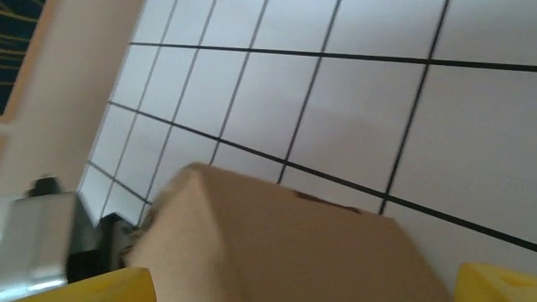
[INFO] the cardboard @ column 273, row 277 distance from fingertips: 0.022 m
